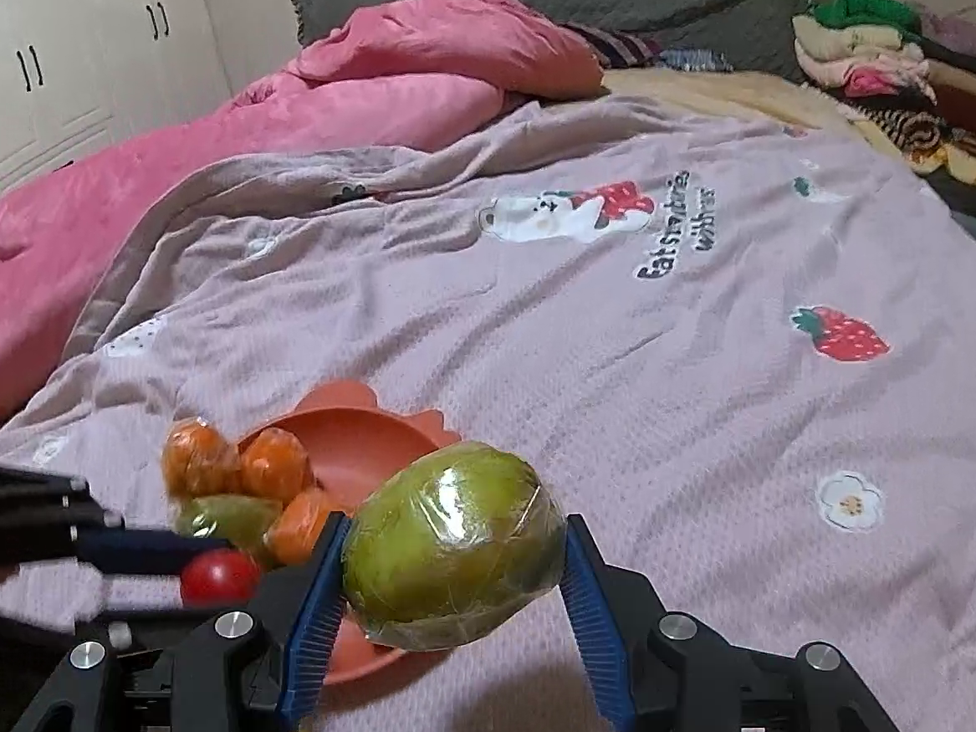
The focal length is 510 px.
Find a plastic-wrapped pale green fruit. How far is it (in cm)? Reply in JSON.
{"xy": [458, 541], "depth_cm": 9.2}
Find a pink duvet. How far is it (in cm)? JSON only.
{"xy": [482, 35], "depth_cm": 75.4}
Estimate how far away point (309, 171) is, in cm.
46.6
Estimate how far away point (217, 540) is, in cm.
17.1
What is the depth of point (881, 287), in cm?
28.8
